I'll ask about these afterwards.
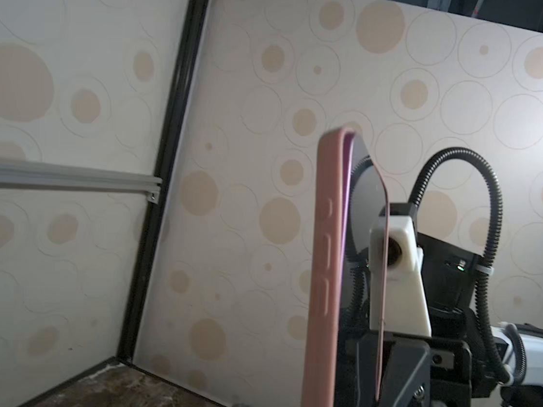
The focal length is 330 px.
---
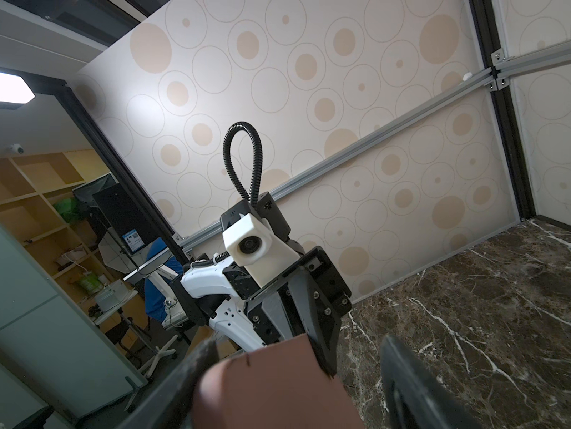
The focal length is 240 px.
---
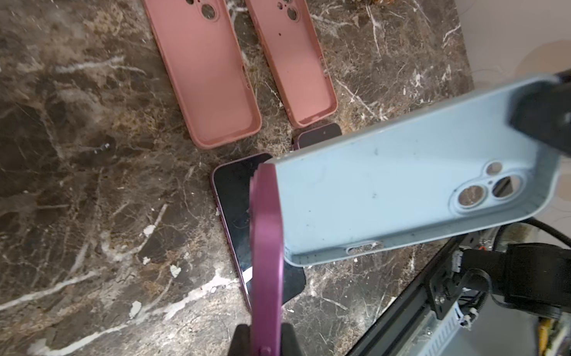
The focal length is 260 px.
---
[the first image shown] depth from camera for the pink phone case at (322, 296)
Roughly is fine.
104mm
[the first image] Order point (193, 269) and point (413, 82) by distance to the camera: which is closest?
Point (413, 82)
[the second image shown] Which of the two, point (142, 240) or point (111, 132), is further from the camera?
Point (142, 240)
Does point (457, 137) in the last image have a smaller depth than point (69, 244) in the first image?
Yes
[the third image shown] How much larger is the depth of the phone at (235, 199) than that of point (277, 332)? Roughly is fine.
180mm
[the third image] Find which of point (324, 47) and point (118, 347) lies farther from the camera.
Point (324, 47)
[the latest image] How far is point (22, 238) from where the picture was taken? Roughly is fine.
157mm
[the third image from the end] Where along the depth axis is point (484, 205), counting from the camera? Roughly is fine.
625mm
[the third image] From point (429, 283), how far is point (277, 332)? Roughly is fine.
430mm
